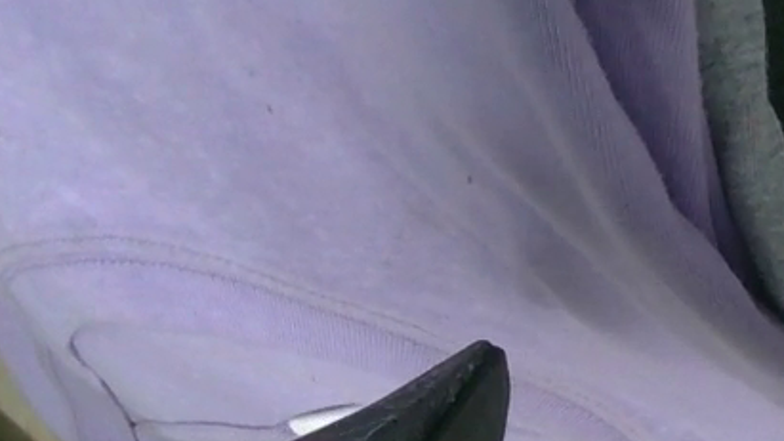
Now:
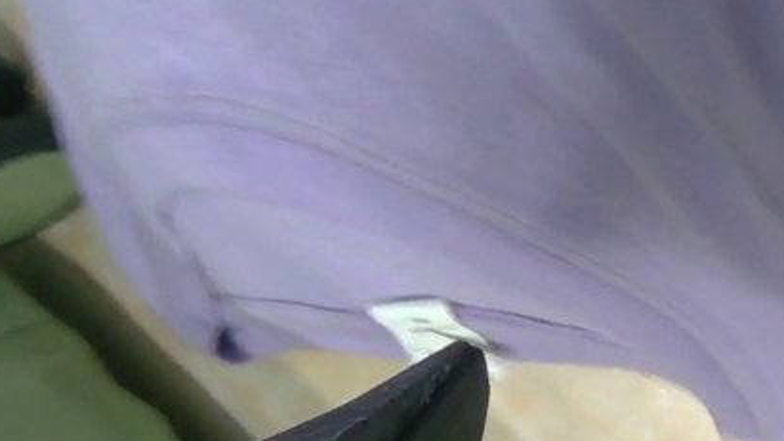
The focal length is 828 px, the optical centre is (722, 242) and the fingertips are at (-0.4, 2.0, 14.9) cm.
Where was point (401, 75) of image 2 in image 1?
[298, 205]
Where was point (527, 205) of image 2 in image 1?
[430, 315]
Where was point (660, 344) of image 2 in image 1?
[577, 430]
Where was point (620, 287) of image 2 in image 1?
[529, 381]
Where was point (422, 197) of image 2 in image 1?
[330, 315]
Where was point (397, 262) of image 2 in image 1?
[312, 377]
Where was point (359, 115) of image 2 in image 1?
[262, 245]
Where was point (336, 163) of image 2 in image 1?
[243, 289]
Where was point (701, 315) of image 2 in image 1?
[611, 402]
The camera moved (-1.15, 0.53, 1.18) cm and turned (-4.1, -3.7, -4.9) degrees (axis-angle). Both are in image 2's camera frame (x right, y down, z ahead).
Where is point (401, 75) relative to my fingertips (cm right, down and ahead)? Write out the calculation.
Same point in image 1: (298, 205)
Lens distortion: small
With the camera's turn undone = (298, 205) rotated by (4.1, 3.7, 4.9) degrees = (368, 114)
Disparity in y = 114 - 75 = 39 px
Pixels from centre = 114 - 242 = -128 px
Depth = (focal length * move down - pixels from centre * move ahead) / disparity = (828 * 0.53 - (-128) * 1.18) / 39 = (438.84 - (-151.04)) / 39 = 589.88 / 39 = 15.1 cm
Right of the camera = (x - centre x) * depth / focal length = (401 - 722) * 15.1 / 828 = -5.9 cm
Down from the camera = (y - centre y) * depth / focal length = (75 - 242) * 15.1 / 828 = -3.0 cm
Offset = (right, down, depth) - fingertips = (-5.9, -3.0, 15.1) - (-0.4, 2.0, 14.9) = (-5.5, -5.0, 0.2) cm
Would the fingertips close on that exact spot? no
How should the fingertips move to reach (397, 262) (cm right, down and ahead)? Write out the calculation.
Same point in image 1: (312, 377)
Lens distortion: small, but there's too little parallax to triangulate reliably
Depth ~ 18.9 cm
Right of the camera = (x - centre x) * depth / focal length = (397 - 722) * 18.9 / 828 = -7.4 cm
Down from the camera = (y - centre y) * depth / focal length = (262 - 242) * 18.9 / 828 = 0.5 cm
Offset = (right, down, depth) - fingertips = (-7.4, 0.5, 18.9) - (-0.4, 2.0, 14.9) = (-7.0, -1.5, 4.0) cm
Would the fingertips close on that exact spot? no
